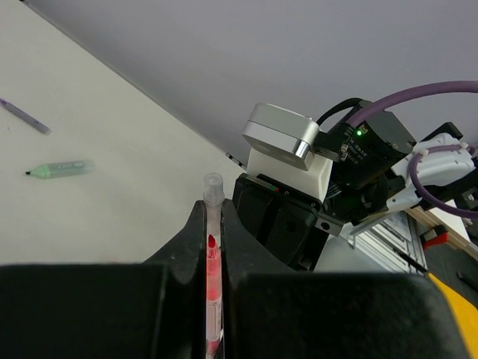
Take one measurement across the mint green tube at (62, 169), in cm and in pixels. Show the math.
Actual size ≈ 10.4 cm
Edge pixels: (25, 173), (93, 166)
Size in pixels = √((93 − 25)² + (173 − 166)²) = 68 px
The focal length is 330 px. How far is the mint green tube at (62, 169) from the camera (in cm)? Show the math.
Distance = focal length × actual size / size in pixels = 330 × 10.4 / 68 = 50.5 cm
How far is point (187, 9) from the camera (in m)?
0.671
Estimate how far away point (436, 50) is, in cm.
57.1
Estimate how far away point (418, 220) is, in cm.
101.9
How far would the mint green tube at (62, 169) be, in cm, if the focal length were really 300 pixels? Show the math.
Distance = focal length × actual size / size in pixels = 300 × 10.4 / 68 = 45.9 cm
